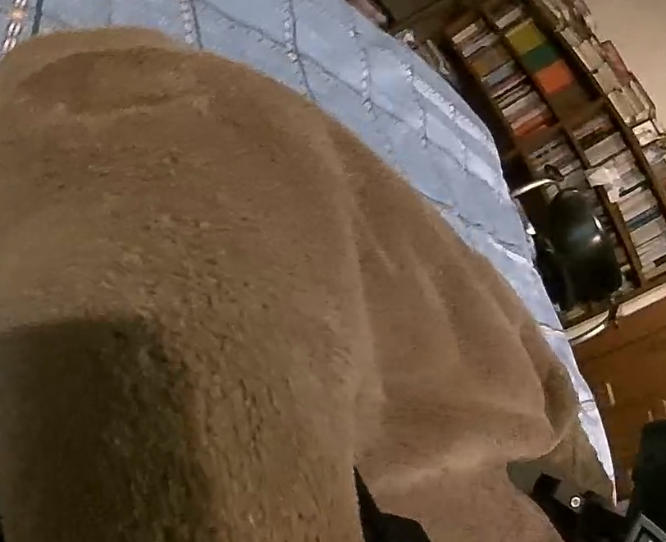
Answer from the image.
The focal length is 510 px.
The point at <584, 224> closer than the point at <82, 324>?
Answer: No
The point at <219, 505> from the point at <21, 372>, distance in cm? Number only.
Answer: 3.8
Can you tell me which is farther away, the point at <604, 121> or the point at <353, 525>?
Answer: point at <604, 121>
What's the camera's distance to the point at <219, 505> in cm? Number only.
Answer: 6.4
